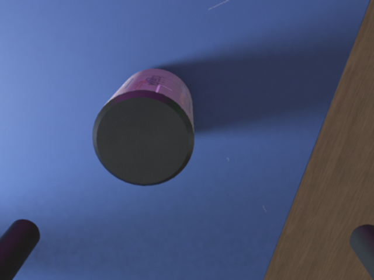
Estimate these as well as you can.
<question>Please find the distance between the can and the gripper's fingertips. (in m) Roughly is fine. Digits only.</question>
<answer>0.15</answer>
